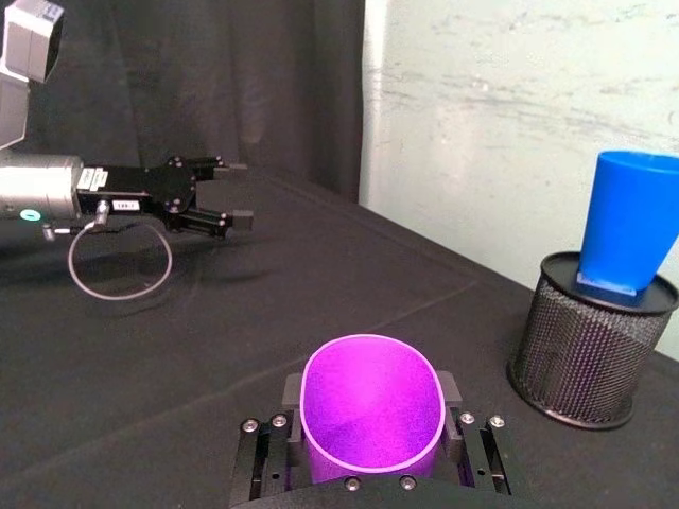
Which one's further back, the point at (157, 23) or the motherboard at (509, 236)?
Not in view
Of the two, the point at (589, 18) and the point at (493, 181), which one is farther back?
The point at (493, 181)
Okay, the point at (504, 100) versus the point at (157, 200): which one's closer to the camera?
The point at (157, 200)
